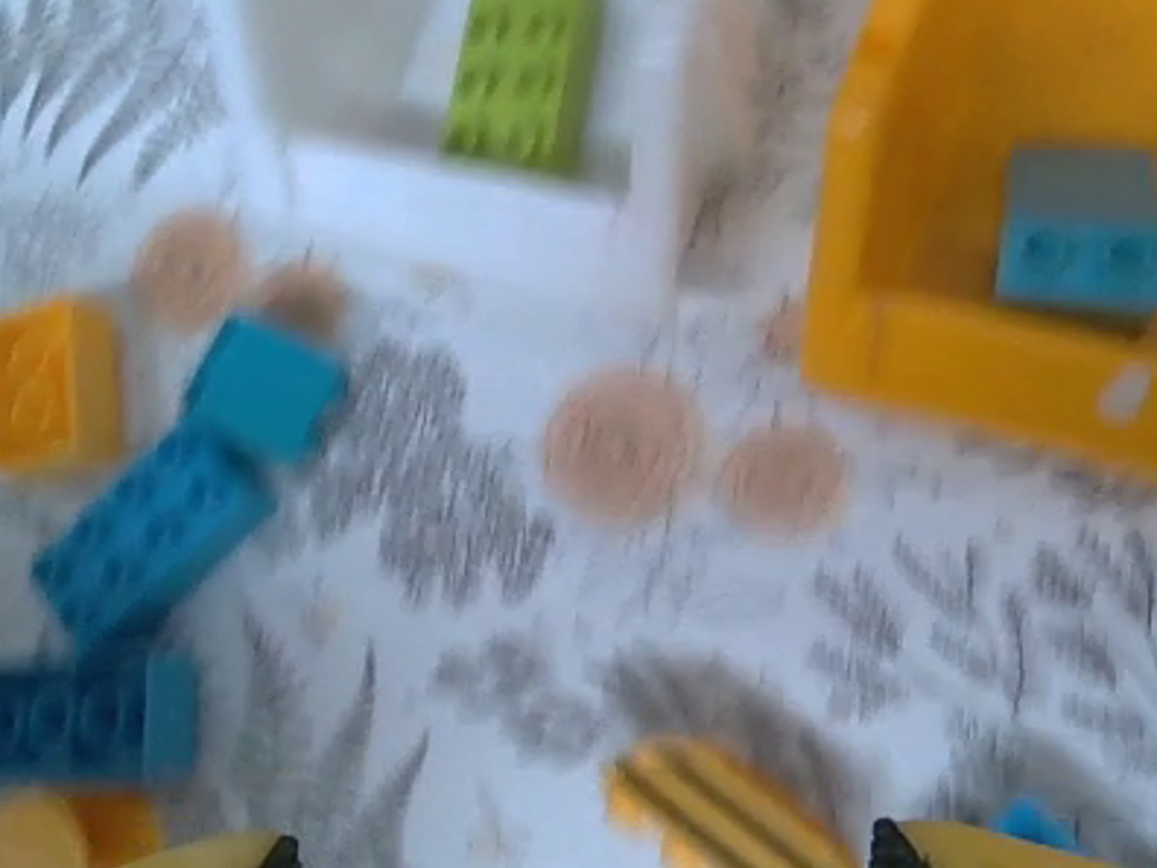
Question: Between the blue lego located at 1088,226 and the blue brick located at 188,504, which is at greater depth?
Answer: The more distant is the blue brick.

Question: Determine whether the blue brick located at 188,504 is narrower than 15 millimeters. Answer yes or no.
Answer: No.

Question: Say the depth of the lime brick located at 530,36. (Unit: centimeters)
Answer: About 29.9 centimeters from the camera.

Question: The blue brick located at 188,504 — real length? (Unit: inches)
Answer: Approximately 2.5 inches.

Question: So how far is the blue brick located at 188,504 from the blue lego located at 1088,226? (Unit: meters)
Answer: Roughly 0.224 meters.

